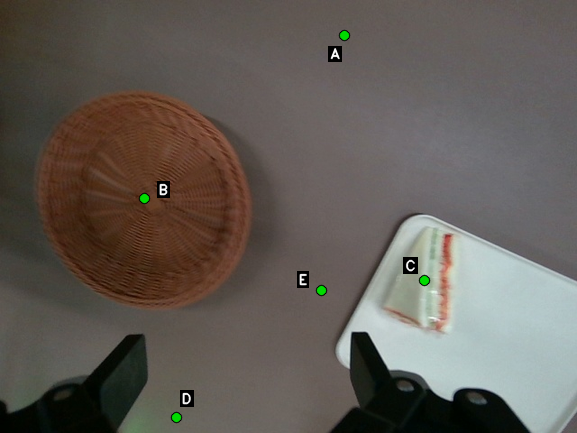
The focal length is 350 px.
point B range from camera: 0.51 meters.
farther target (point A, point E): Point E.
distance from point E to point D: 0.34 meters.
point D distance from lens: 0.59 meters.
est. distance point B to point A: 0.36 meters.
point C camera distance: 0.51 meters.
